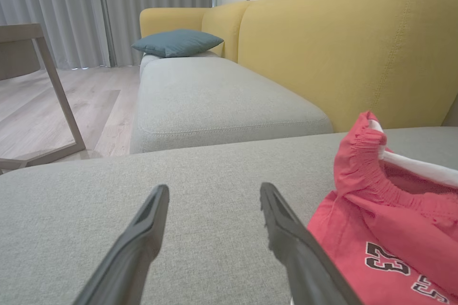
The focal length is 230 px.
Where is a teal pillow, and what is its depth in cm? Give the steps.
Position in the image: (182, 42)
Edges: (132, 45), (222, 41)
Size in pixels = sqrt((222 - 132)**2 + (45 - 41)**2) = 90 px
True size ~ 64.6 cm
Depth = focal length * true size / size in pixels = 230 * 64.6 / 90 = 165.1 cm
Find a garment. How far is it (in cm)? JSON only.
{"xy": [414, 232], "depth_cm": 17.0}
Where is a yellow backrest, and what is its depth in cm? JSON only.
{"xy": [370, 50], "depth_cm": 56.1}
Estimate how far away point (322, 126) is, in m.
0.654
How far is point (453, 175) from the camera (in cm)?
19.5
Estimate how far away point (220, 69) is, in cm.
105.6
